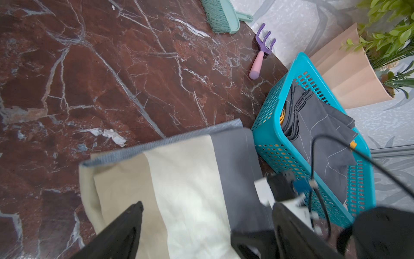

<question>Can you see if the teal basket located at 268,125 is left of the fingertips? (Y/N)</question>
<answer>N</answer>
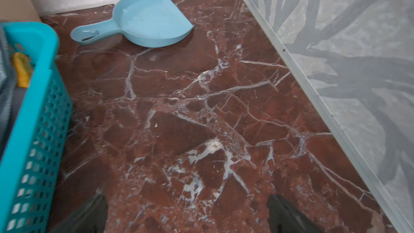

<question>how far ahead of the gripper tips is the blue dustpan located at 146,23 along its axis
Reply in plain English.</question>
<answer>Counting only the direction the gripper points, the blue dustpan located at 146,23 is ahead of the jaw tips by 30.2 centimeters.</answer>
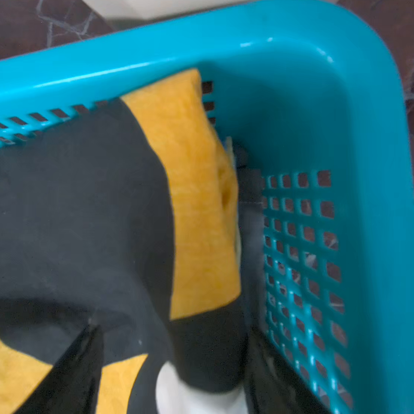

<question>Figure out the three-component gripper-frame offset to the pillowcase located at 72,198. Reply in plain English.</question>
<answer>In the tool frame, the pillowcase located at 72,198 is offset from the fingertips by 4.7 centimeters left, 3.3 centimeters up and 4.0 centimeters forward.</answer>
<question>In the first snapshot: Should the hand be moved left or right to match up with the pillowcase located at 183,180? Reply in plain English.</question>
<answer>With the gripper as reference, the pillowcase located at 183,180 sits to the left.</answer>
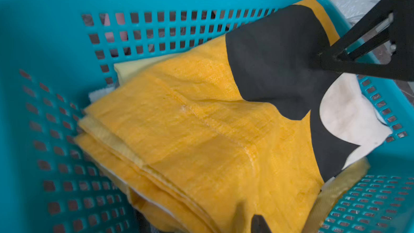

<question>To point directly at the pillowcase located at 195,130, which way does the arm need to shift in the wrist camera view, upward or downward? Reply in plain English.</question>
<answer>From the wrist cam's viewpoint, getting the tool on the pillowcase located at 195,130 means going up.</answer>
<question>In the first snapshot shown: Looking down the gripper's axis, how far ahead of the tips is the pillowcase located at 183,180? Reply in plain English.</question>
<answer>Projected onto the approach axis, the distance from the fingertips to the pillowcase located at 183,180 comes to 10.3 centimeters.</answer>
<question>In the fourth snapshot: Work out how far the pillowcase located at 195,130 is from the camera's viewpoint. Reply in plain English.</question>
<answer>In camera coordinates, the pillowcase located at 195,130 has a depth of 12.3 centimeters.</answer>
